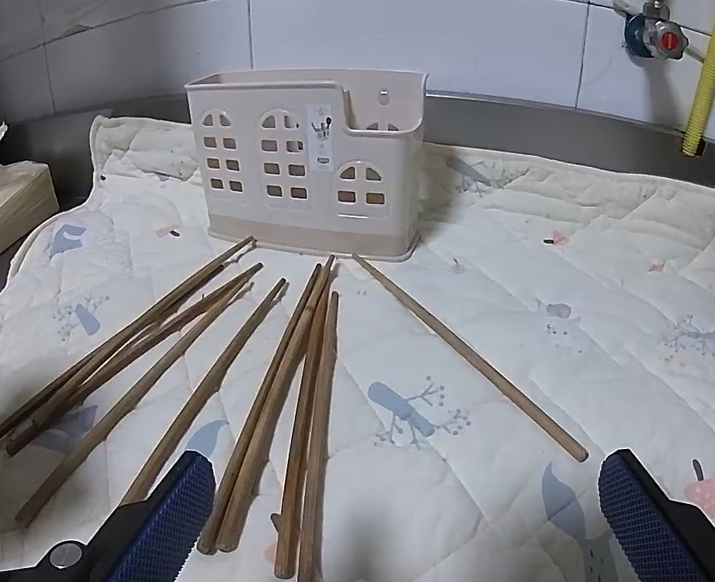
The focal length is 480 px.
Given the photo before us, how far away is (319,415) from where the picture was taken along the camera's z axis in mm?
246

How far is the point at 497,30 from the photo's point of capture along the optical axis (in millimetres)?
383

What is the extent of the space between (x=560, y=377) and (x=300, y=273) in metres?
0.21

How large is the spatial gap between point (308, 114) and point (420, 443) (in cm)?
23.6

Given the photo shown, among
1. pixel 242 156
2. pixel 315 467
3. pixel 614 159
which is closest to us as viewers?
pixel 315 467

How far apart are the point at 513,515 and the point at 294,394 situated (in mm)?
137

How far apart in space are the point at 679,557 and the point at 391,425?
0.627ft

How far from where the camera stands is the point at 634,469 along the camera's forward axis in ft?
0.28

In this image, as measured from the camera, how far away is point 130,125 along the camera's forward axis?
476mm

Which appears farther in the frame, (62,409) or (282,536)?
(62,409)

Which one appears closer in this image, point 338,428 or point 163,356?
point 338,428

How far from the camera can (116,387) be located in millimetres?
275

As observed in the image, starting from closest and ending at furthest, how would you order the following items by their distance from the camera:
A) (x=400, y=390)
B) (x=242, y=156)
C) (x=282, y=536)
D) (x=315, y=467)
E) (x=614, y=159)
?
(x=282, y=536) → (x=315, y=467) → (x=400, y=390) → (x=242, y=156) → (x=614, y=159)

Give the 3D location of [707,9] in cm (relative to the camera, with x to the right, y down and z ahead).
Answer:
(31.7, -27.5, 29.7)

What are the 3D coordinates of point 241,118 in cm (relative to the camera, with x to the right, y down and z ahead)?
(-9.2, -13.4, 34.8)

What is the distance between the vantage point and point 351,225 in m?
0.37

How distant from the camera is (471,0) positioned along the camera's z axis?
0.37 m

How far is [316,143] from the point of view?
0.34 m

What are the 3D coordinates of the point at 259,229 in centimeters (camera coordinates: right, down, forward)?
(-8.5, -5.3, 40.4)

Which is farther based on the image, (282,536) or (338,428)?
(338,428)

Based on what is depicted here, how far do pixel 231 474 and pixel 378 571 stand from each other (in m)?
0.09

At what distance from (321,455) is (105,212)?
40.0cm

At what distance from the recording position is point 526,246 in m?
0.40
